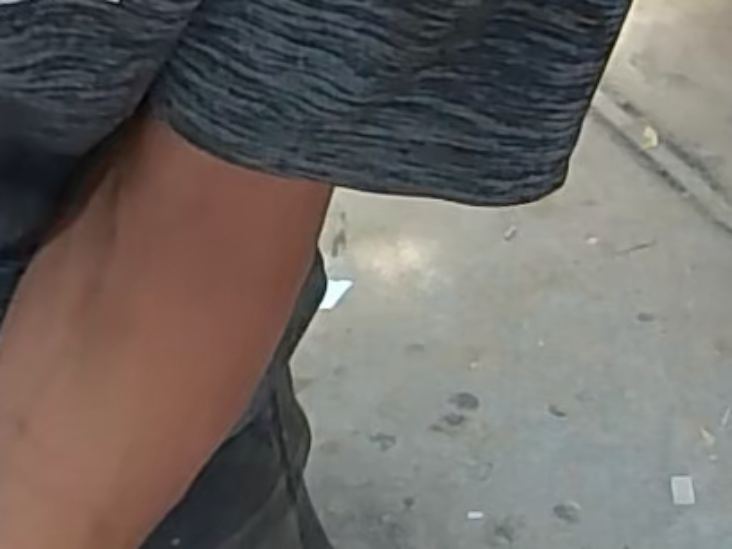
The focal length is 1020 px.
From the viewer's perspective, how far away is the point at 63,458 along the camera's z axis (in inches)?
13.65

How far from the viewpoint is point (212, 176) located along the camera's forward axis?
12.45 inches

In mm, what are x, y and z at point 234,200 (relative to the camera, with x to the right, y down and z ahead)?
(-36, -21, 316)

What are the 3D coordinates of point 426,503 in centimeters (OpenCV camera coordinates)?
(8.7, 31.7, 140.1)

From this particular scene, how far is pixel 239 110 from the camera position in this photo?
0.922 feet

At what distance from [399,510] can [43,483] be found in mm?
1086

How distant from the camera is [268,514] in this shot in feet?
1.793

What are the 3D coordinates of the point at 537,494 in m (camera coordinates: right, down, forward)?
(0.239, 0.306, 1.379)

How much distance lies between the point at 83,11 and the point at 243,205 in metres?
0.087

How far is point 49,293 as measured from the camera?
354mm

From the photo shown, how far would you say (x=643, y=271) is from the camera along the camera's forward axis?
174.7cm

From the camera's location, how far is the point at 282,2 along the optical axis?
0.252 meters

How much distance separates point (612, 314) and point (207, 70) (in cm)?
145.5

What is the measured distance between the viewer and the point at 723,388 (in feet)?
4.908

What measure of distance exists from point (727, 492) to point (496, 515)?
0.330 metres

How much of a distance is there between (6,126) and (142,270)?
5.4 cm

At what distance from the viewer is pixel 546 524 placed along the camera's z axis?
1340mm
